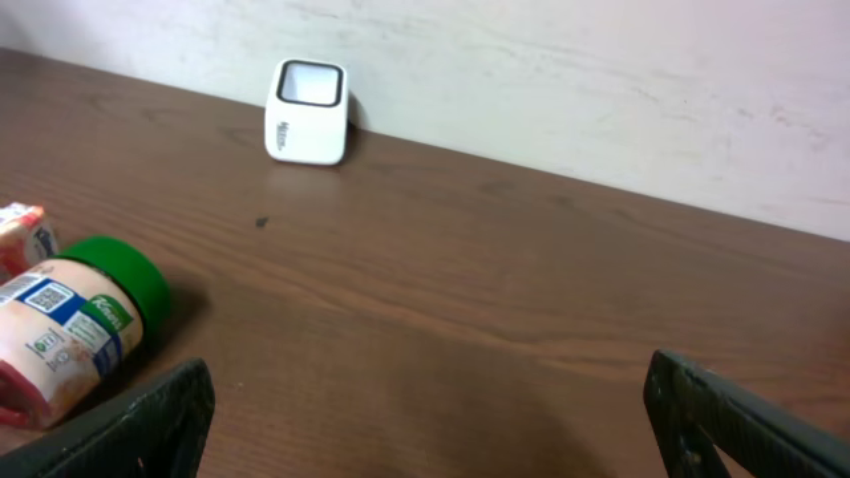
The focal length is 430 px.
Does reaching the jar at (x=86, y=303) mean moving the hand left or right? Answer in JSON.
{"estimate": "left"}
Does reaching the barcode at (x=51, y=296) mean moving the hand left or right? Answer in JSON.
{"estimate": "left"}
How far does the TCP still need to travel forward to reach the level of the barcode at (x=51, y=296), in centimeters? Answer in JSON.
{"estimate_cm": 10.1}
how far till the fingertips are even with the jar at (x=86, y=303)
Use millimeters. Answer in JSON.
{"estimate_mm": 107}
